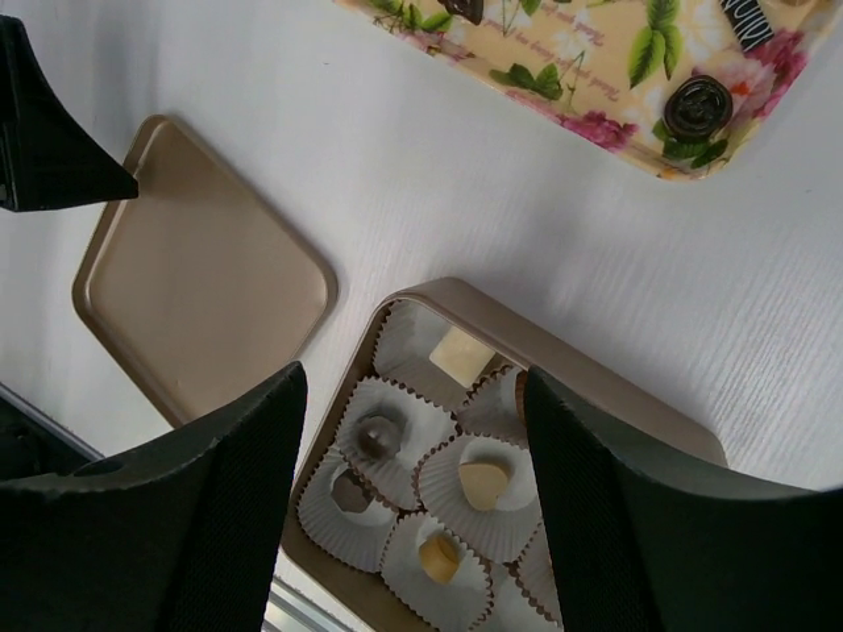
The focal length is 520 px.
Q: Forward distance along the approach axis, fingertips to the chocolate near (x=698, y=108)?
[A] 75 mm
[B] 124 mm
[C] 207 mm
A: [B]
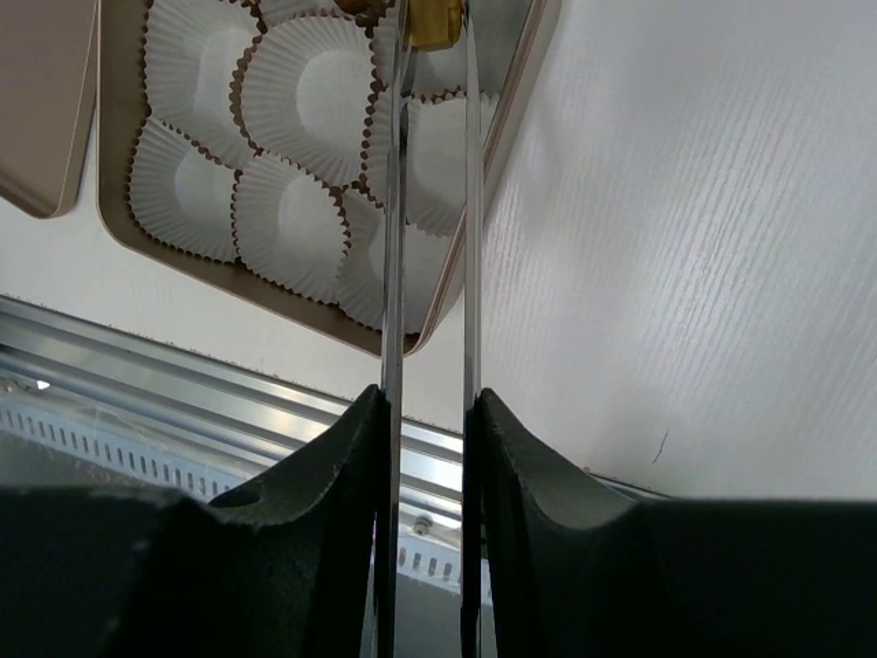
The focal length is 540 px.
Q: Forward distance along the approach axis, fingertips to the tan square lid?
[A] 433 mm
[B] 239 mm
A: [B]
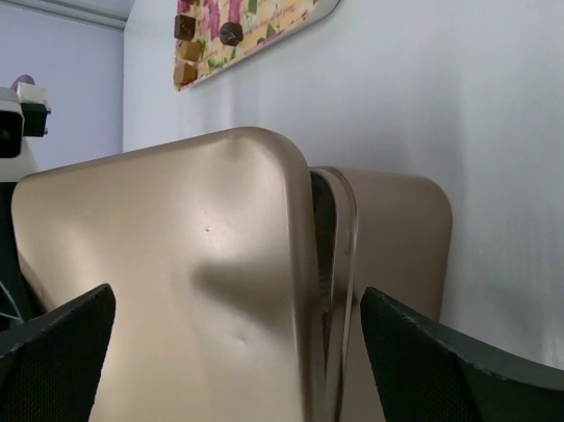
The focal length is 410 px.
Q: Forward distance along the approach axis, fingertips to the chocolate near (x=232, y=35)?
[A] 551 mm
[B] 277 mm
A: [B]
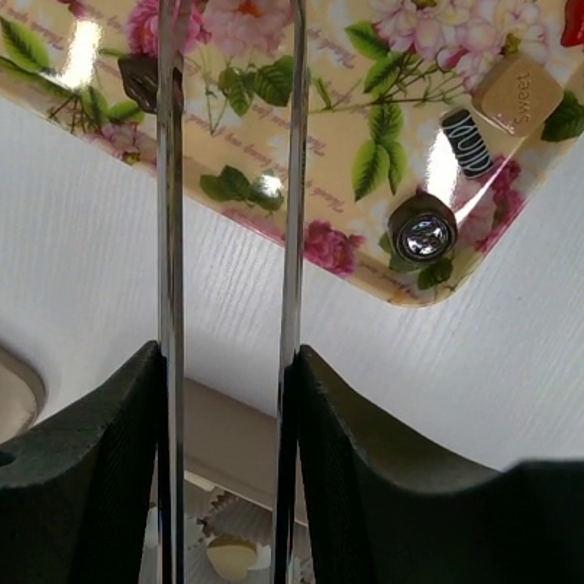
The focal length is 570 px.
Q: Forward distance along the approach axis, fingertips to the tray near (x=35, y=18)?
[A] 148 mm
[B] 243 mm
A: [A]
